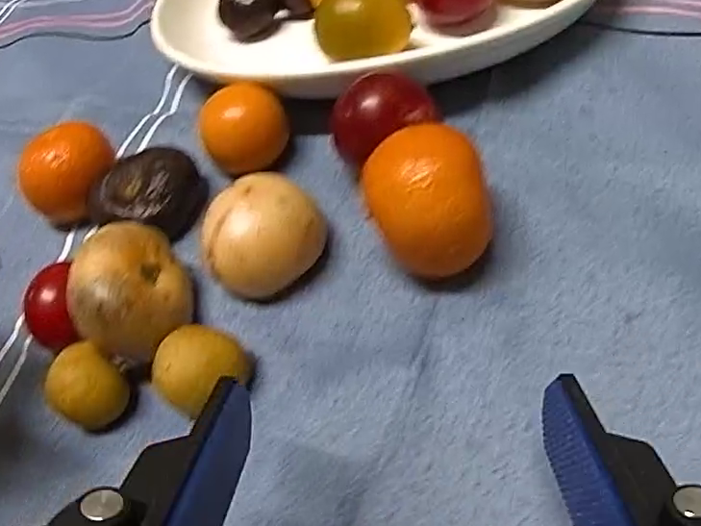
1. Which has less clearance from the photo's bottom edge, the pale yellow fruit located at x=191, y=358 or the orange located at x=426, y=193?
The pale yellow fruit.
2. Rotate the picture so its left edge becomes the top. Is the orange located at x=426, y=193 now above or below the pale yellow fruit located at x=191, y=358?
Below.
3. If paint floods the photo upward from the bottom, does the pale yellow fruit located at x=191, y=358 stay clear of it longer than the orange located at x=426, y=193?
No.
